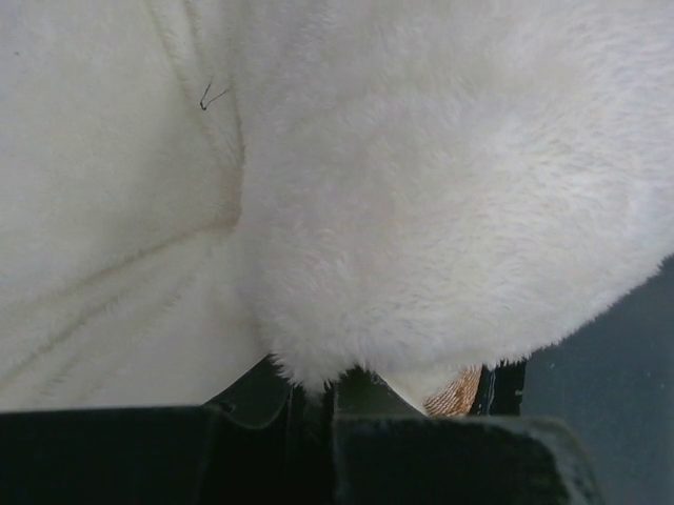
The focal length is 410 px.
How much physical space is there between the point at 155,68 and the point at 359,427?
0.193m

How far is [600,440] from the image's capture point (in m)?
0.488

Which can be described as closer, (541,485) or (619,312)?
(541,485)

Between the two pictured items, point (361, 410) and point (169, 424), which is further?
point (361, 410)

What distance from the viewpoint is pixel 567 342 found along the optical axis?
0.471m

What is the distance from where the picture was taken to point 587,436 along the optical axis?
0.474 metres

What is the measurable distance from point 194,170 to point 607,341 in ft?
1.771

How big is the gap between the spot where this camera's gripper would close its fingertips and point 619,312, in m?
0.540

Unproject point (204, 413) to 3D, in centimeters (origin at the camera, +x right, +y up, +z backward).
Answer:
(-1.2, -1.4, -3.6)

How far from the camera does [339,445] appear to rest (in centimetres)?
3.3

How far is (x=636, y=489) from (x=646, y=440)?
0.065 metres

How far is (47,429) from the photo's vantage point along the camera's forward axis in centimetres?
3.3

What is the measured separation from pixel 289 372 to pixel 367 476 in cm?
6.3

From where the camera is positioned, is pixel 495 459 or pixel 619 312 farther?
pixel 619 312

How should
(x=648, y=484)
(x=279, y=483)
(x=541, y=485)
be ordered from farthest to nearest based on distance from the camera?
(x=648, y=484), (x=279, y=483), (x=541, y=485)

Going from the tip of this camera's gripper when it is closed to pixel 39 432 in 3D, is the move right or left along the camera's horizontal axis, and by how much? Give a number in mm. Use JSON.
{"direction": "left", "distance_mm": 17}

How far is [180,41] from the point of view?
0.177 metres

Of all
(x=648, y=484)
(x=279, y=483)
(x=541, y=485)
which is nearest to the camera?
(x=541, y=485)

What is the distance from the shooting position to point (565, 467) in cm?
3.2

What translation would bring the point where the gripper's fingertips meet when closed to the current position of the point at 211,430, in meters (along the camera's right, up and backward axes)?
(-0.004, 0.009, 0.112)

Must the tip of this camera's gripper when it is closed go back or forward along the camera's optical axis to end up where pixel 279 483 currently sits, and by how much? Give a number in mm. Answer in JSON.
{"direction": "back", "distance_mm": 89}

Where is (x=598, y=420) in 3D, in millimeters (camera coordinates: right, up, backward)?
(307, -198, -489)

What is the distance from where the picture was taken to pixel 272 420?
6.2cm

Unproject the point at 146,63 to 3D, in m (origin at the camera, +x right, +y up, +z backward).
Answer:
(-0.086, 0.084, -0.178)

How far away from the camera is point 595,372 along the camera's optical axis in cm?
49.5

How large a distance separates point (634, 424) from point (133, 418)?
26.41 inches

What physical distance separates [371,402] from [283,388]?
1.9 cm
